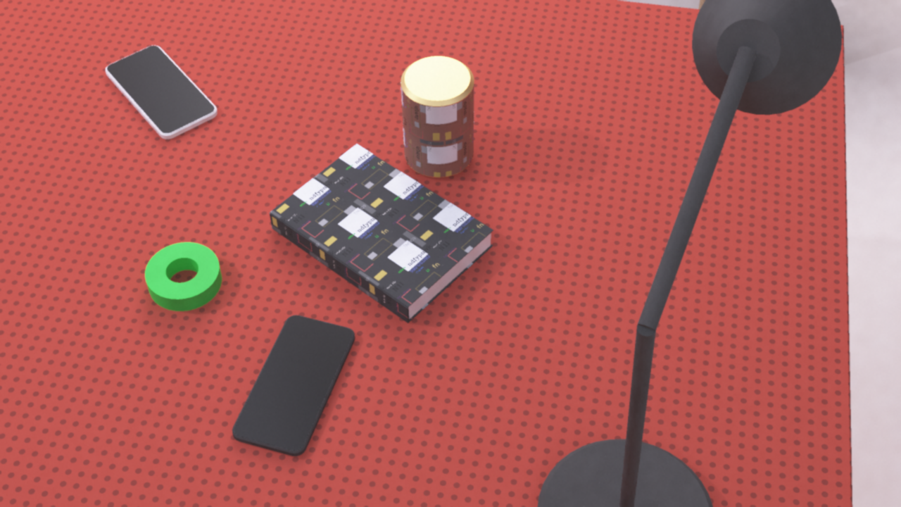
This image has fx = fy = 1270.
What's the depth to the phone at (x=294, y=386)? 3.8 feet
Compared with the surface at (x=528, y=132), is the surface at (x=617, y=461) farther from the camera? No
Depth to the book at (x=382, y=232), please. 4.1 feet
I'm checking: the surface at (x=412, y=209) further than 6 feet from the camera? No
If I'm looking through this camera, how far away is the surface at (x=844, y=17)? 8.5 feet
